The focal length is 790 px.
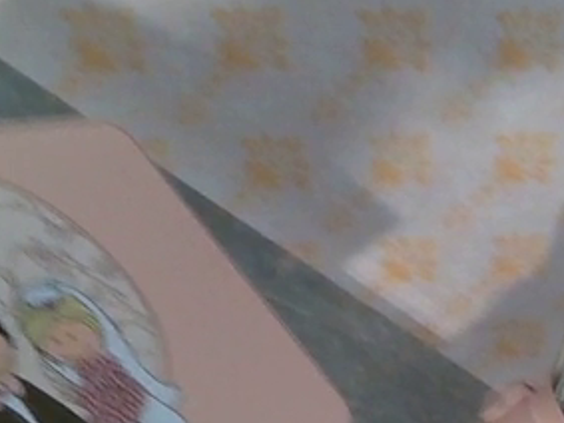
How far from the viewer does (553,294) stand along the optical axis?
660mm

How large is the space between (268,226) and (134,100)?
13.6cm

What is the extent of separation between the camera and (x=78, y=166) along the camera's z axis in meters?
0.320

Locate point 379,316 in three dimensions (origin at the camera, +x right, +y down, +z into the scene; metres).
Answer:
(0.078, 0.083, 0.614)

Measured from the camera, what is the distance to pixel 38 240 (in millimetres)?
275

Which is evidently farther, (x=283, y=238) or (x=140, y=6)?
(x=283, y=238)

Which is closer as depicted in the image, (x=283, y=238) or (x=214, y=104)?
(x=214, y=104)

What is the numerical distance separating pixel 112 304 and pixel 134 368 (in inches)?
1.04

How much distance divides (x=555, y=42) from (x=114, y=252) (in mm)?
367

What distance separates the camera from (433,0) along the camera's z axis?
0.514 meters

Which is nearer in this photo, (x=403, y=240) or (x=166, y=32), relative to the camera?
(x=166, y=32)

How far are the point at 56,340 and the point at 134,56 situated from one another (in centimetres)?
31.4

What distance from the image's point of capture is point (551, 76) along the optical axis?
54.7 centimetres

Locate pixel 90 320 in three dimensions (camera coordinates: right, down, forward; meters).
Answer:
(-0.063, 0.037, 0.266)

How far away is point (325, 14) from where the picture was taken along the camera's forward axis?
517 mm

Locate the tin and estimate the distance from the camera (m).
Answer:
[18, 192], 0.285 m

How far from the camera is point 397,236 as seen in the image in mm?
619

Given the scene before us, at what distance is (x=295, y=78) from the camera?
54.2 cm
